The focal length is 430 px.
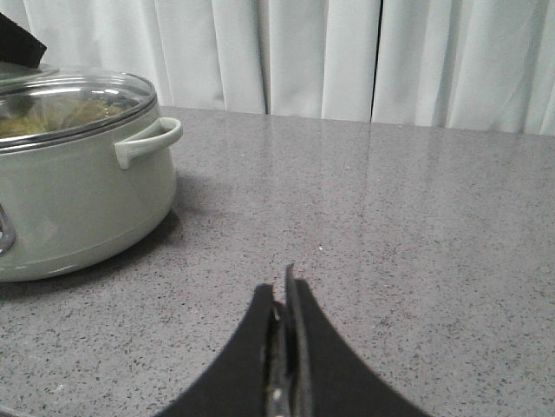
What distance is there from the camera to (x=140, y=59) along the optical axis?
2.799 ft

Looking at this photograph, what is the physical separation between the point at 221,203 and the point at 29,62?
0.785 ft

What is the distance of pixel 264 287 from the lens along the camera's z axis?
108 mm

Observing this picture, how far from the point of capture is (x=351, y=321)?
0.345 m

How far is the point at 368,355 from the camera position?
0.314 metres

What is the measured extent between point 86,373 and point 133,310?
0.063 meters

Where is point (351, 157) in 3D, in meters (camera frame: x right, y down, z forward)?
(0.113, -0.060, 0.628)

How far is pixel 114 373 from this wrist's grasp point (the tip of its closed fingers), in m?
0.241

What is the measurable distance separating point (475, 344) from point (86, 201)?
0.328m

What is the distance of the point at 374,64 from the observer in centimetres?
71.8

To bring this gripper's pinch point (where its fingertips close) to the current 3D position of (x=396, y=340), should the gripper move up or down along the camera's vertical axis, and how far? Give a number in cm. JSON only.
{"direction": "down", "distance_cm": 7.5}

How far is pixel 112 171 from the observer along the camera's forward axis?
0.367 meters

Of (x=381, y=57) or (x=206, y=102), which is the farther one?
(x=206, y=102)

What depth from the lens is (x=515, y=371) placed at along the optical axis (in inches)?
11.83

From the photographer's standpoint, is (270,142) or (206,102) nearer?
(270,142)

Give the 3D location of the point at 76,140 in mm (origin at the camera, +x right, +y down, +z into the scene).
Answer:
(-156, -46, 338)

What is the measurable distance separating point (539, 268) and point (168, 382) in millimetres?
339

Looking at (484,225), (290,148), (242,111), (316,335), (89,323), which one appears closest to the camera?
(316,335)

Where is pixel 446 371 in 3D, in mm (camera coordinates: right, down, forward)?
(120, 121, 302)

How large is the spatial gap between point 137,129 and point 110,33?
1.879 feet

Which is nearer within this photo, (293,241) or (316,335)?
(316,335)

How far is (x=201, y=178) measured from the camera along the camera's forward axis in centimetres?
57.8

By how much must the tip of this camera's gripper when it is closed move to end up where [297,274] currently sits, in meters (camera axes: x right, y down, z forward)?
(0.018, 0.039, 0.278)

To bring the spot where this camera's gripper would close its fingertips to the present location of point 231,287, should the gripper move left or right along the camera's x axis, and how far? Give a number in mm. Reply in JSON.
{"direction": "left", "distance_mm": 42}

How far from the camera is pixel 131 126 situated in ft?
1.217

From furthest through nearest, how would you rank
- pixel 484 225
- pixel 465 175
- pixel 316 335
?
pixel 465 175, pixel 484 225, pixel 316 335

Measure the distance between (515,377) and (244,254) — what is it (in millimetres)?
243
